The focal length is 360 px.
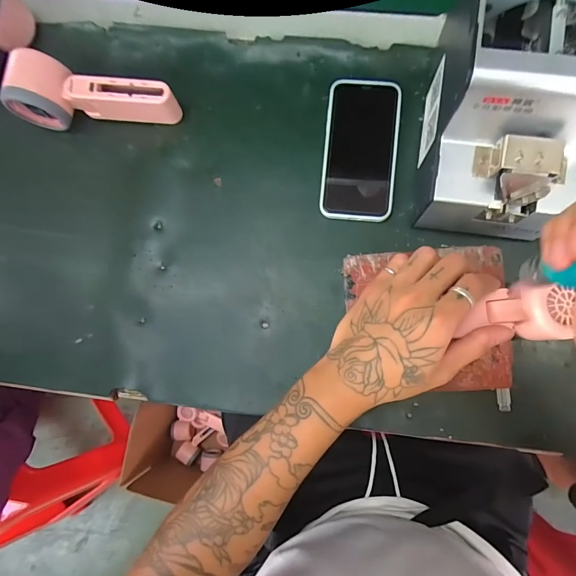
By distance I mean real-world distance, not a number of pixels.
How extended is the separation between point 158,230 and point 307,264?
0.543 feet

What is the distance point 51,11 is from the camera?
452mm

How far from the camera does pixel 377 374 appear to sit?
280 millimetres

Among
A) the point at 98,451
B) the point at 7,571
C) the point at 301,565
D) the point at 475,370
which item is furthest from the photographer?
the point at 7,571

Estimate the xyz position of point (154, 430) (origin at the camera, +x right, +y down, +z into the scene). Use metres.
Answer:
(-0.346, 0.374, 0.954)

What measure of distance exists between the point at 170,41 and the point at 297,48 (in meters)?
0.141

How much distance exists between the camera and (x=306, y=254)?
1.286 feet

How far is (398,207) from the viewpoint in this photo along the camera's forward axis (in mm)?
384

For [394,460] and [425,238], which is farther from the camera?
[394,460]

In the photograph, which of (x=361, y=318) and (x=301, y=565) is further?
(x=301, y=565)

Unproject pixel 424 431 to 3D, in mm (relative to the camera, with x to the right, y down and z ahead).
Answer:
(139, 146, 351)

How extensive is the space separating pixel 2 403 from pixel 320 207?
2.009ft

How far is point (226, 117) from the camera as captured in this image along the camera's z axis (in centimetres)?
41.7

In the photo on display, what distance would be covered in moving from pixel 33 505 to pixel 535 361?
97.2 centimetres

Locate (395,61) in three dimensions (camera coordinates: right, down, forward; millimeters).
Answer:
(116, -240, 398)

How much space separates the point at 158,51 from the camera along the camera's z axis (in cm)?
42.9

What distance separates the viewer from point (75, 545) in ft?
3.604

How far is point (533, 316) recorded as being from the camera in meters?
0.295

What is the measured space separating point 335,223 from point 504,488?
0.415m

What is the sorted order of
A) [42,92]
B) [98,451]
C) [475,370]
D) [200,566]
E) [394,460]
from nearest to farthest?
[200,566], [475,370], [42,92], [394,460], [98,451]

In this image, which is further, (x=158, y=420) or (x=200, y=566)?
(x=158, y=420)

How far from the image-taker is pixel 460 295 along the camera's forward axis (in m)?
0.270

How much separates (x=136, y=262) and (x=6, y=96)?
0.650 feet
